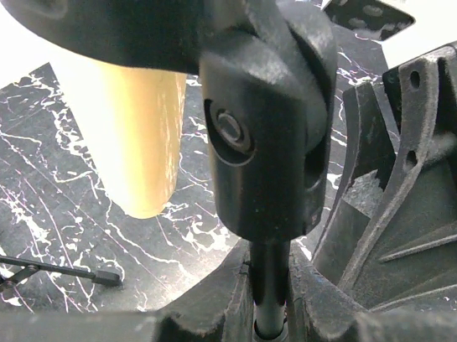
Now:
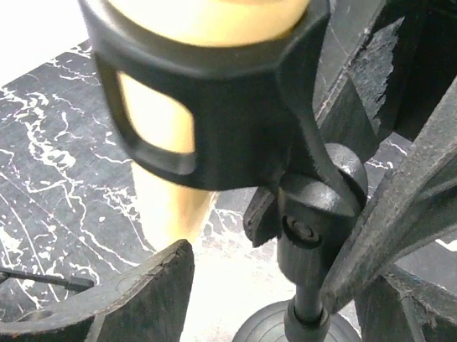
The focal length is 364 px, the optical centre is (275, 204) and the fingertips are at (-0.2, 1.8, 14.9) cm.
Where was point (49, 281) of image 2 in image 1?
[77, 274]
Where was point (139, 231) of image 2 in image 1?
[164, 226]
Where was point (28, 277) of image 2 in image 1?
[57, 270]
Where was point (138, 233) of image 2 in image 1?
[163, 228]
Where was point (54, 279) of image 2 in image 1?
[83, 273]
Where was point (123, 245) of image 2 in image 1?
[148, 239]
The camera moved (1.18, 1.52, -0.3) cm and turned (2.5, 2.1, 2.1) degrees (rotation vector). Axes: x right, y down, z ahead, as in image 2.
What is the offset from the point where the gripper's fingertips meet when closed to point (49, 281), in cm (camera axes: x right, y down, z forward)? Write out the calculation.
Same point in image 1: (77, 274)
Lens distortion: small
Corrected for the turn = (77, 274) rotated by (-2.5, -2.1, -2.1) degrees = (60, 300)
Shift in y = 300 - 281 = 19 px
Pixels from centre = 300 - 204 = 96 px
Depth = (focal length · move down - pixels from centre · move ahead) / shift = (364 · 1.52 - 96 · (-0.3)) / 19 = (553.28 - (-28.8)) / 19 = 582.08 / 19 = 30.6 cm
Right of the camera ≈ -19.3 cm
Down from the camera ≈ 6.5 cm
Offset = (right, down, depth) - fingertips = (-19.3, 6.5, 30.6) - (-0.2, 1.8, 14.9) = (-19.1, 4.7, 15.7) cm
Is that point where the fingertips would close? no
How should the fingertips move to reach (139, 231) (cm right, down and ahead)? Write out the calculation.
Same point in image 1: (164, 226)
Lens distortion: small
Corrected for the turn = (164, 226) rotated by (-2.5, -2.1, -2.1) degrees = (150, 247)
Shift in y = 247 - 231 = 16 px
Pixels from centre = 247 - 204 = 43 px
Depth = (focal length · move down - pixels from centre · move ahead) / shift = (364 · 1.52 - 43 · (-0.3)) / 16 = (553.28 - (-12.9)) / 16 = 566.18 / 16 = 35.4 cm
Right of the camera = (x - centre x) · depth / focal length = (139 - 275) · 35.4 / 364 = -13.2 cm
Down from the camera = (y - centre y) · depth / focal length = (231 - 204) · 35.4 / 364 = 2.6 cm
Offset = (right, down, depth) - fingertips = (-13.2, 2.6, 35.4) - (-0.2, 1.8, 14.9) = (-13.0, 0.8, 20.5) cm
Is that point where the fingertips would close? no
